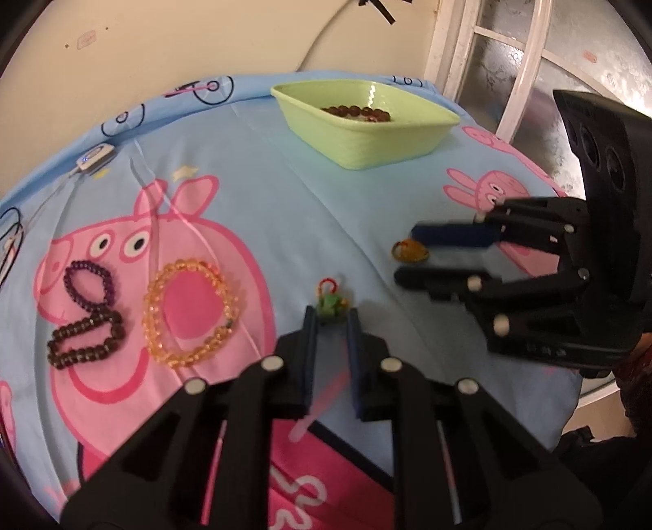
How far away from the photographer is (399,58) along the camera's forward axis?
1.455 feet

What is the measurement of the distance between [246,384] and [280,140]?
0.245m

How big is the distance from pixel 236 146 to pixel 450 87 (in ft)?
2.031

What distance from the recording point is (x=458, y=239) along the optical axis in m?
0.149

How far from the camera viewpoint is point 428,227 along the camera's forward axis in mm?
157

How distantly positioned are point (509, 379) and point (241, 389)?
0.146m

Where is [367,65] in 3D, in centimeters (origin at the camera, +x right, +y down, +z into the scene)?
(8.6, -42.7, 42.8)

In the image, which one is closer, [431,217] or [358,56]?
[431,217]

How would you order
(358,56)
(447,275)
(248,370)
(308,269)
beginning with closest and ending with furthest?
(248,370) < (447,275) < (308,269) < (358,56)

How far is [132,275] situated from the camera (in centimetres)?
12.9

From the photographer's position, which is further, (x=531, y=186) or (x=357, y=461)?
(x=531, y=186)

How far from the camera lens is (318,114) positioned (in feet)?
0.571

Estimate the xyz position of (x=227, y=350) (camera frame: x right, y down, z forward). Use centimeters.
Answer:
(-5.0, 4.5, 11.2)

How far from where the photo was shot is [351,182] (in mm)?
205

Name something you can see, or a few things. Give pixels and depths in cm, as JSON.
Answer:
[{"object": "sheet", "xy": [285, 196], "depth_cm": 18.6}, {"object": "green charm", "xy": [331, 305], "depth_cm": 12.5}]

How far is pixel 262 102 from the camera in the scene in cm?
33.3

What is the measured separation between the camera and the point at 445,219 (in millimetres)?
188

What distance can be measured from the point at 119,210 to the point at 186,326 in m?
0.146
